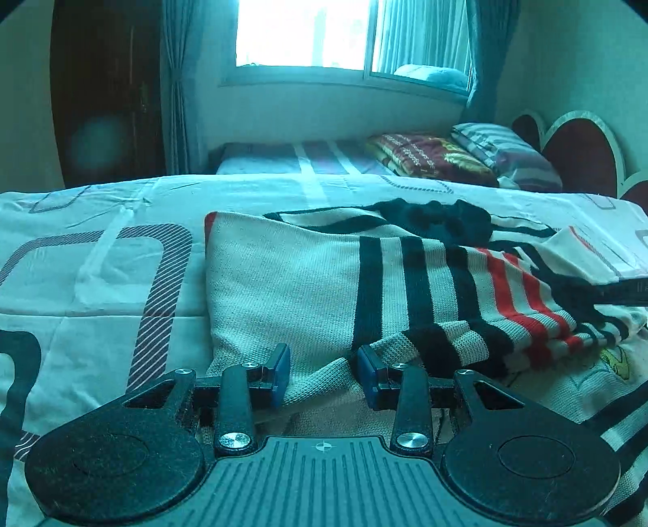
The scene depth at the red blanket at pixel (x=429, y=158) is 4 feet.
The 3D distance between the cream knit sweater at pixel (x=292, y=284) and the red blanket at pixel (x=429, y=158) comes to 4 feet.
The 3D distance between the dark door at pixel (x=105, y=89) and the spot at (x=350, y=263) comes to 7 feet.
Between the dark door at pixel (x=105, y=89) and the bed at pixel (x=101, y=284), the one that comes first in depth is the bed.
In this image, the depth of the spot at (x=346, y=88) is roughly 5 feet.
